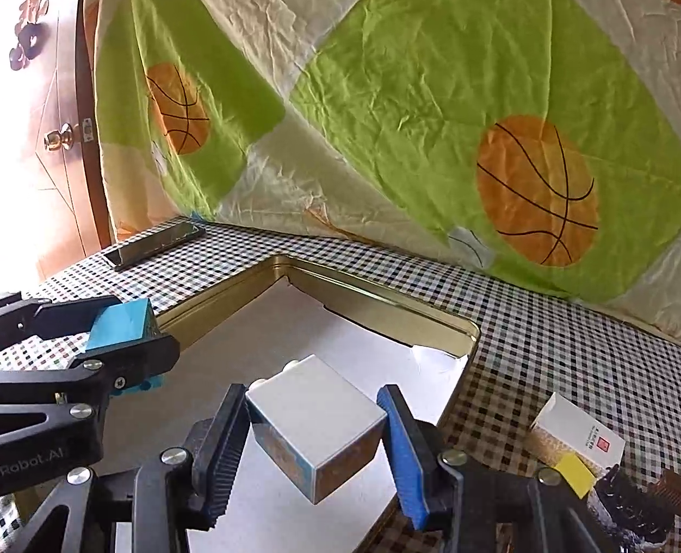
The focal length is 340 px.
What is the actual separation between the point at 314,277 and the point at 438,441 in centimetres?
23.2

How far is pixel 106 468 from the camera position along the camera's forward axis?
0.456ft

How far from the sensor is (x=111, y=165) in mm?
511

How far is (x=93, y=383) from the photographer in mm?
84

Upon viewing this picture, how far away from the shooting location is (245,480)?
155 mm

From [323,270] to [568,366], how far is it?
253 millimetres

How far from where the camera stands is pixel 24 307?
0.353ft

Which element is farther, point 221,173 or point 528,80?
point 221,173

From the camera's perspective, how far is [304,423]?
0.306 ft

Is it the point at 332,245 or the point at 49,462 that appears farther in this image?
the point at 332,245

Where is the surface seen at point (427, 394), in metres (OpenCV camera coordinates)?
(0.064, 0.083, 0.223)

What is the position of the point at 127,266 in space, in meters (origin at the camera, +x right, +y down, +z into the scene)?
(-0.289, -0.019, 0.389)

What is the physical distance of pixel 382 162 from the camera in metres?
0.37

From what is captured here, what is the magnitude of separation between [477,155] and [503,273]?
0.15 m

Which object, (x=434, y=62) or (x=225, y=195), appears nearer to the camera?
(x=434, y=62)

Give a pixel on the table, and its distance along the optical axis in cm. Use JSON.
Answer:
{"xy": [580, 345], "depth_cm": 28.2}

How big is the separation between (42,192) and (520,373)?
1147 millimetres

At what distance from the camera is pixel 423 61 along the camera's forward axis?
0.29 metres
